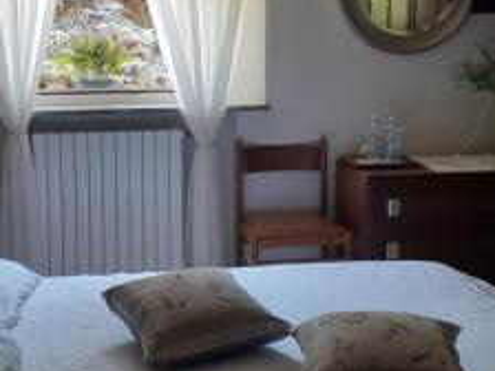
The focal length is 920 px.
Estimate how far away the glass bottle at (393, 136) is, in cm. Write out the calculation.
Edge pixels: (393, 116), (392, 161)
Real span ≈ 19.3 cm
Apparent span = √((393 − 392)² + (161 − 116)²) = 45 px
Depth = focal length × real span ÷ apparent span = 920 × 19.3 ÷ 45 = 394.6 cm
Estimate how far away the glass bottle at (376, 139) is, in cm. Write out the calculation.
Edge pixels: (376, 114), (377, 158)
Real span ≈ 18.9 cm
Apparent span = √((377 − 376)² + (158 − 114)²) = 44 px
Depth = focal length × real span ÷ apparent span = 920 × 18.9 ÷ 44 = 395.2 cm
